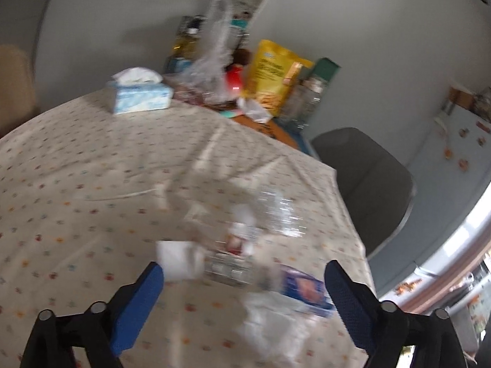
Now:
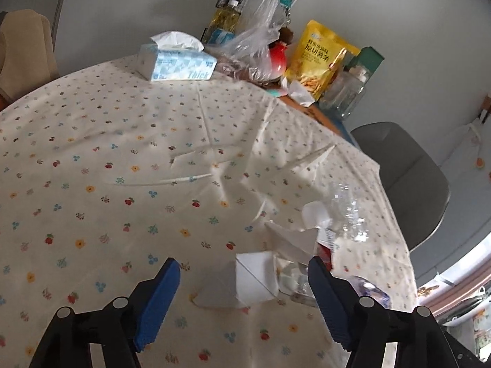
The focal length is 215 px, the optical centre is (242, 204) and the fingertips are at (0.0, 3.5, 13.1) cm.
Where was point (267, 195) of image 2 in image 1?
[200, 202]
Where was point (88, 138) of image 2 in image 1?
[64, 166]
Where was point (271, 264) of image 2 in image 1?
[193, 252]
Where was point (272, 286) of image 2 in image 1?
[192, 267]
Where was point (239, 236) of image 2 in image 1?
[172, 233]
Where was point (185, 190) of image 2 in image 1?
[134, 202]
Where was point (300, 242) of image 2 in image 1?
[215, 235]
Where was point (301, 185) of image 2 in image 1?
[236, 193]
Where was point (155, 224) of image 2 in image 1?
[111, 227]
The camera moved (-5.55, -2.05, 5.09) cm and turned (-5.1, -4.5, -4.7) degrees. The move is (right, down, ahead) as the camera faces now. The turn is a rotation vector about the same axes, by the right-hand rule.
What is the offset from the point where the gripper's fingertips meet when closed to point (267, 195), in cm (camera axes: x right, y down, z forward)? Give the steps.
In image 1: (200, 202)
Lens distortion: small
With the camera's turn undone = (200, 202) rotated by (5.1, 4.5, 4.7) degrees = (218, 180)
Parallax in x = 218 - 267 = -49 px
Pixels from centre = 218 - 242 = -24 px
Depth = (focal length · move right - pixels from centre · move ahead) / parallax = (215 · (-5.55) - (-24) · 5.09) / (-49) = (-1193.25 - (-122.16)) / (-49) = -1071.09 / (-49) = 21.9 cm
Right of the camera = (x - centre x) · depth / focal length = (267 - 242) · 21.9 / 215 = 2.5 cm
Down from the camera = (y - centre y) · depth / focal length = (195 - 204) · 21.9 / 215 = -0.9 cm
From the fingertips = (right, down, depth) - fingertips = (2.5, -0.9, 21.9) - (0.0, 3.5, 13.1) = (2.5, -4.4, 8.8) cm
Between the fingers? no
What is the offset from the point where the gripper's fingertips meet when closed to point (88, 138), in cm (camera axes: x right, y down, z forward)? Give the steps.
In image 1: (64, 166)
Lens distortion: too large to triangulate
Estimated depth ≈ 17.5 cm
Right of the camera ≈ -16.2 cm
Down from the camera ≈ -7.0 cm
From the fingertips = (right, down, depth) - fingertips = (-16.2, -7.0, 17.5) - (0.0, 3.5, 13.1) = (-16.2, -10.5, 4.4) cm
Between the fingers? no
